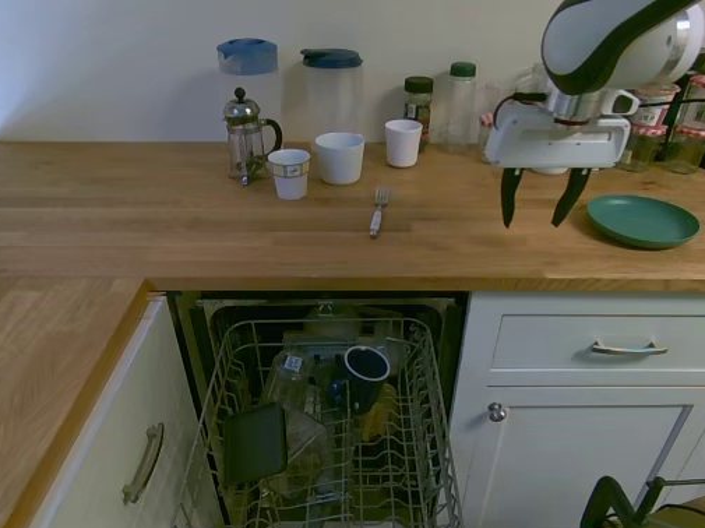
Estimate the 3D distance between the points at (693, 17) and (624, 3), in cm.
12.3
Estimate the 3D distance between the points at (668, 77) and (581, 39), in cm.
13.6
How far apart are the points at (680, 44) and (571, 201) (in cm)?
26.9
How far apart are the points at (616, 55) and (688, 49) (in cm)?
10.8
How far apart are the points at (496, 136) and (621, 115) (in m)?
0.170
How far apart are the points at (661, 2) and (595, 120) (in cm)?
25.3
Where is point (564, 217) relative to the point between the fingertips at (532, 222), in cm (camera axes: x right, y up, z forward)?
4.6, 0.7, -0.9
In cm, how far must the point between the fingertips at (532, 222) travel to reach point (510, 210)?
5.8
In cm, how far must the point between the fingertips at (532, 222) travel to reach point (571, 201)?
6.2
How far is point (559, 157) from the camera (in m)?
0.770
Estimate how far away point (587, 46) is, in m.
0.556
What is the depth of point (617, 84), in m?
0.600
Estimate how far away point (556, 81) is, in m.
0.604
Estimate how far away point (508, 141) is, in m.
0.743
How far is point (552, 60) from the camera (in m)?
0.591
